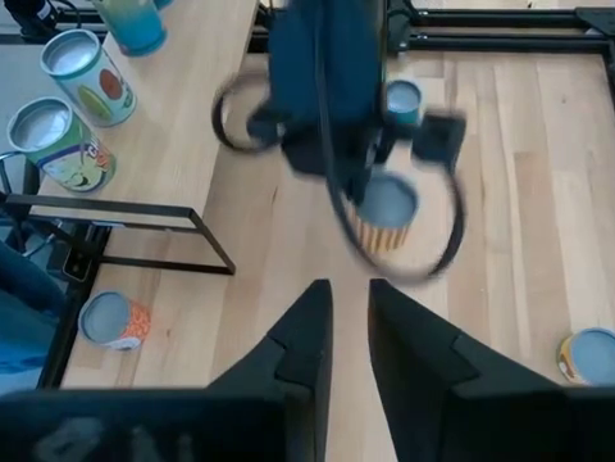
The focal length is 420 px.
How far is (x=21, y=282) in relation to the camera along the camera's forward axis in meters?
1.054

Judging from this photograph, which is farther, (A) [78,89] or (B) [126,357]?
(B) [126,357]

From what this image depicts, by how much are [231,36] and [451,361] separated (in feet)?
1.803

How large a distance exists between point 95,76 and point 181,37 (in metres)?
0.151

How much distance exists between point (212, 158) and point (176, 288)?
0.197 metres

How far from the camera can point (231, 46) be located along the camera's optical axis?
52.1cm

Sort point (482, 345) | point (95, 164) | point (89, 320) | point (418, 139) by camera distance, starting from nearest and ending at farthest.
point (482, 345)
point (418, 139)
point (95, 164)
point (89, 320)

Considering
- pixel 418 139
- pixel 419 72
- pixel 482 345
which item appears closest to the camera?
pixel 482 345

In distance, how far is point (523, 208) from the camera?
0.558 meters

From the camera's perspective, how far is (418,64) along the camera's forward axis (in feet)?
2.204

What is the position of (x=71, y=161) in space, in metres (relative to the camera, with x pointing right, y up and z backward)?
(-0.231, 0.068, -0.401)

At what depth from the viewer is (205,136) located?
1.533 ft

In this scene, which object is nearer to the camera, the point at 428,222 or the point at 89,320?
the point at 89,320

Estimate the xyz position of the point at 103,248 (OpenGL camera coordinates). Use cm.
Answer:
(-29.0, -2.5, -58.3)

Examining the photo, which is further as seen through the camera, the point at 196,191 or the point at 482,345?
the point at 196,191

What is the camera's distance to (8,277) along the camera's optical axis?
3.334ft

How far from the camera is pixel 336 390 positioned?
0.485 meters

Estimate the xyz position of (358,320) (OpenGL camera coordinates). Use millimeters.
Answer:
(62, -110, -516)

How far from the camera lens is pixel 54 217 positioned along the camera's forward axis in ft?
1.412

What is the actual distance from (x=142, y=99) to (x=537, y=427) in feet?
1.773

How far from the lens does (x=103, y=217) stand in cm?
41.2

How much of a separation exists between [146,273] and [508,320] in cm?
46.9

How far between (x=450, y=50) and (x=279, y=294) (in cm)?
48.4
